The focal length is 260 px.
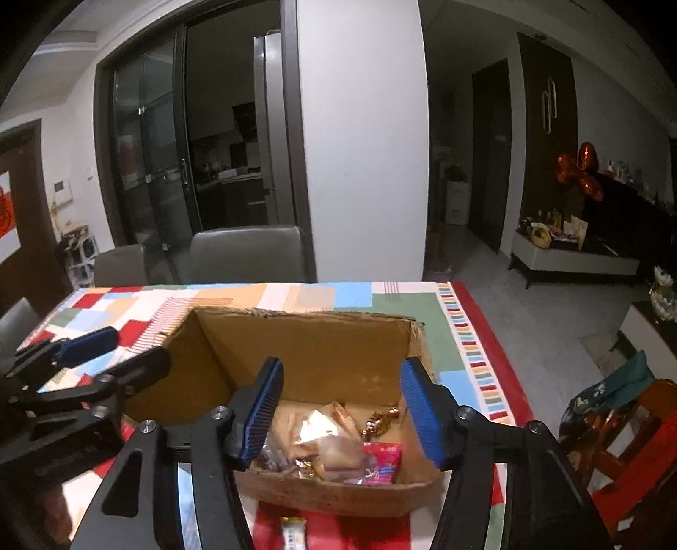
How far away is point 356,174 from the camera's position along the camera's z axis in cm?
115.5

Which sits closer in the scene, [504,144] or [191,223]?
[191,223]

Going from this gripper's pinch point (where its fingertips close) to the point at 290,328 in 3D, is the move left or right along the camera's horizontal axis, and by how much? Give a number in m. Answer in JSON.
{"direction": "left", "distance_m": 0.050}

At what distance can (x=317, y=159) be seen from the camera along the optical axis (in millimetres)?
1126

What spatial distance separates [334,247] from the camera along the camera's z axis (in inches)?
53.81

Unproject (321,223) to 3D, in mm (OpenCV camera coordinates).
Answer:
(-104, -345, 1300)

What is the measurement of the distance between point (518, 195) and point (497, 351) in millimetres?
2213

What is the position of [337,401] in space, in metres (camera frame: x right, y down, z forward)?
(-0.006, 0.132, 0.295)

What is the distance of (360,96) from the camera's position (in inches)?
37.28

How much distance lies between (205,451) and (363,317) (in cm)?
18.1

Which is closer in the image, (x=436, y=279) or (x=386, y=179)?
(x=386, y=179)

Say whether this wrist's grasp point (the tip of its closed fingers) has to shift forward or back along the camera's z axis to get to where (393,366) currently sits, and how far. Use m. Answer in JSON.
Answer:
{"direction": "forward", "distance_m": 0.125}

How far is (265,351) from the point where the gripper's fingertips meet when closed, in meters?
0.161

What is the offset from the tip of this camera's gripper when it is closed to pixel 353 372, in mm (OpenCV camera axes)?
(11, 49, 136)

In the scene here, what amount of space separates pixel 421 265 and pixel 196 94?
376.0 centimetres

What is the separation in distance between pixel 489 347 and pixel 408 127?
1067 millimetres

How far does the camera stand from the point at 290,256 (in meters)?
0.635

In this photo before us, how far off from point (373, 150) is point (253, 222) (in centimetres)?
259.1

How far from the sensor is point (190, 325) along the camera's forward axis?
239mm

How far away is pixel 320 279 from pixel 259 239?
0.838m

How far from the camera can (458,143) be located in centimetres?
278.8

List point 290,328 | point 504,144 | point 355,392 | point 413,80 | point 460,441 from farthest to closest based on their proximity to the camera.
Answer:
point 504,144, point 413,80, point 355,392, point 290,328, point 460,441

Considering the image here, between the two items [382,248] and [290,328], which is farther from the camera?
[382,248]

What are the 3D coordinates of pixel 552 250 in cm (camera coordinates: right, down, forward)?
(168.7, -33.0, 157.7)

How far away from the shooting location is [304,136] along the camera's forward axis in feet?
3.492

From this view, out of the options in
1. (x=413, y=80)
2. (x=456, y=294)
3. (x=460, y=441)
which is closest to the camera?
(x=460, y=441)

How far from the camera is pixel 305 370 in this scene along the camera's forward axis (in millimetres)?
272
